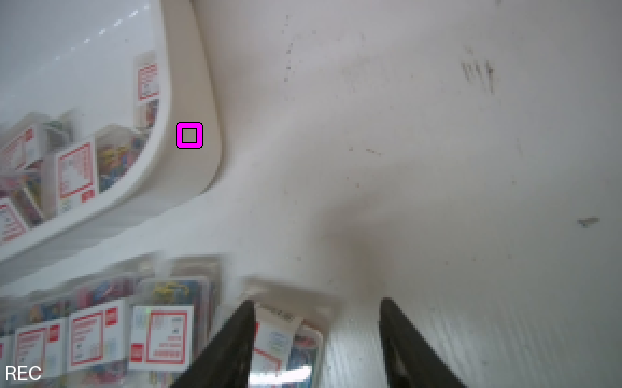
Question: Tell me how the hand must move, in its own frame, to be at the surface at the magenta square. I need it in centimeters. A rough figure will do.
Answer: left by 8 cm, then up by 6 cm, then forward by 8 cm

